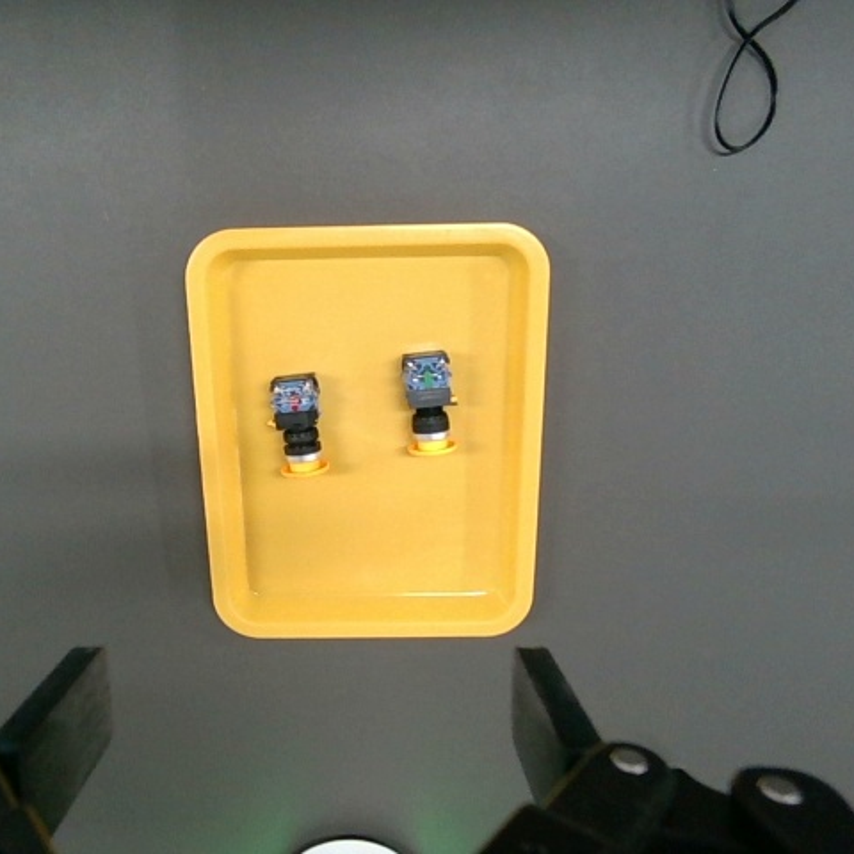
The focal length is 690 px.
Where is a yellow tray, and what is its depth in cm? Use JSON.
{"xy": [395, 543], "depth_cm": 58.5}
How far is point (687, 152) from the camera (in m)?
0.495
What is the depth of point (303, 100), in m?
0.494
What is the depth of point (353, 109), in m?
0.495
